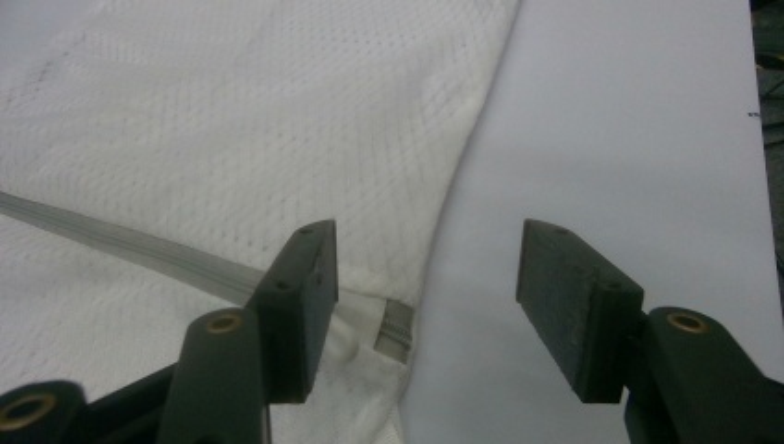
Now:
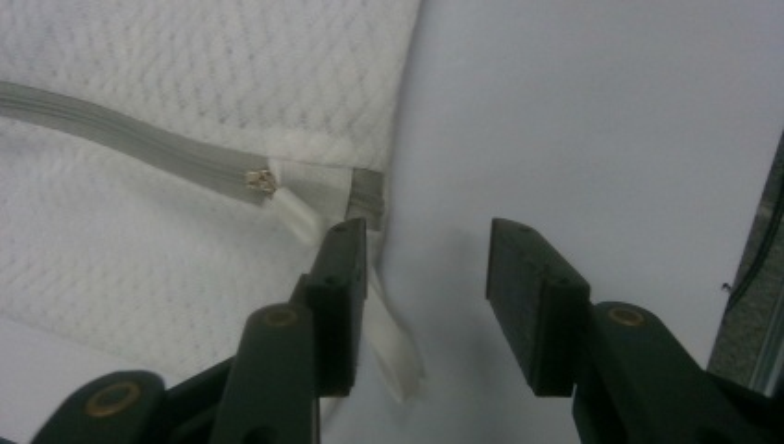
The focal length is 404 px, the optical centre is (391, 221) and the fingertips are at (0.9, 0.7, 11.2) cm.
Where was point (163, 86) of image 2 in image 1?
[239, 228]
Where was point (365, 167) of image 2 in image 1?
[397, 299]
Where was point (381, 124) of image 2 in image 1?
[415, 266]
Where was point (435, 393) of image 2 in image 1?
out of view
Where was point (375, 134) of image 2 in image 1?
[409, 273]
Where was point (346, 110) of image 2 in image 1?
[385, 251]
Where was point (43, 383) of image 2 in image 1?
out of view
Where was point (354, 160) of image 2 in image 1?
[388, 292]
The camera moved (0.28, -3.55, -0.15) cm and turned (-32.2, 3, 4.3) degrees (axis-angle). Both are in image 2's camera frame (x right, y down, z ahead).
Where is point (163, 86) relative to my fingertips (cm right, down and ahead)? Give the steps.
Match in image 1: (239, 228)
Lens distortion: small
Corrected for the turn = (239, 228) rotated by (32.2, -3, -4.3) degrees = (178, -11)
Disparity in y = -11 − 86 = -97 px
Pixels from centre = -11 − 221 = -232 px
Depth = (focal length × move down − pixels from centre × move ahead) / disparity = (404 × (-3.55) − (-232) × (-0.15)) / (-97) = (-1434.2 − 34.8) / (-97) = -1469 / (-97) = 15.1 cm
Right of the camera = (x − centre x) × depth / focal length = (163 − 391) × 15.1 / 404 = -8.5 cm
Down from the camera = (y − centre y) × depth / focal length = (86 − 221) × 15.1 / 404 = -5.0 cm
Offset = (right, down, depth) − fingertips = (-8.5, -5.0, 15.1) − (0.9, 0.7, 11.2) = (-9.4, -5.7, 3.9) cm
Between the fingers? no
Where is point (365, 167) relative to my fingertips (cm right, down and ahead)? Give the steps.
Match in image 1: (397, 299)
Lens distortion: small
Corrected for the turn = (397, 299) rotated by (32.2, -3, -4.3) degrees = (372, 64)
Disparity in y = 64 − 167 = -103 px
Pixels from centre = 64 − 221 = -157 px
Depth = (focal length × move down − pixels from centre × move ahead) / disparity = (404 × (-3.55) − (-157) × (-0.15)) / (-103) = (-1434.2 − 23.55) / (-103) = -1457.75 / (-103) = 14.2 cm
Right of the camera = (x − centre x) × depth / focal length = (365 − 391) × 14.2 / 404 = -0.9 cm
Down from the camera = (y − centre y) × depth / focal length = (167 − 221) × 14.2 / 404 = -1.9 cm
Offset = (right, down, depth) − fingertips = (-0.9, -1.9, 14.2) − (0.9, 0.7, 11.2) = (-1.8, -2.6, 3.0) cm
Between the fingers? no
